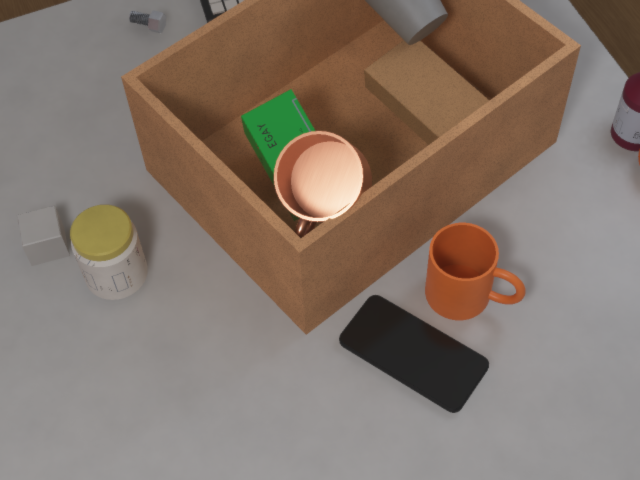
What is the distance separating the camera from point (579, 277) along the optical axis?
121.0 centimetres

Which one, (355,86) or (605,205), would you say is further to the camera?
(355,86)

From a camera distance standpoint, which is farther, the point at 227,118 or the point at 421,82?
the point at 227,118

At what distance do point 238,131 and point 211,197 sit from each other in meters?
0.19

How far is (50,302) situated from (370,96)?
0.47 m

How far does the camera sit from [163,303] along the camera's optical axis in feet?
3.96

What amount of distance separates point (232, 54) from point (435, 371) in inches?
17.09

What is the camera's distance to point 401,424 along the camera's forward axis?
1120mm

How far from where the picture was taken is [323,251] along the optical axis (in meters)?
1.07

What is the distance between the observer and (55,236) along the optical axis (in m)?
1.21

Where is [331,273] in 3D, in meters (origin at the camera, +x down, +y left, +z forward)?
(0.035, -0.012, 1.119)

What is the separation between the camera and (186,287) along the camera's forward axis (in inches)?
47.89

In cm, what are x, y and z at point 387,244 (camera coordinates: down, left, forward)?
(0.5, -7.3, 116.8)

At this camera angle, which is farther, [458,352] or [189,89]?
[189,89]

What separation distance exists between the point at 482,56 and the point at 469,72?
4.6 cm

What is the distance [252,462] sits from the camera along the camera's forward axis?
3.616 ft

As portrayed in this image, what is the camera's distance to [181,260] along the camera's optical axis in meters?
1.24
